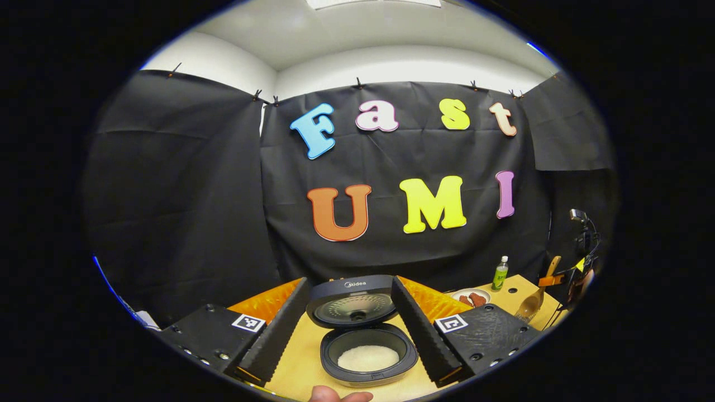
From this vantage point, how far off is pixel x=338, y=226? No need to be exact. 84 cm.
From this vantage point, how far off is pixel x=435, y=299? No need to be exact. 10 cm.
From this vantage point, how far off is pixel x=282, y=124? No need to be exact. 87 cm.
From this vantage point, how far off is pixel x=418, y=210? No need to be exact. 81 cm.
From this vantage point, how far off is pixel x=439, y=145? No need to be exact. 78 cm.
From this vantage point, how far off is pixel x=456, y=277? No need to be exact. 77 cm.
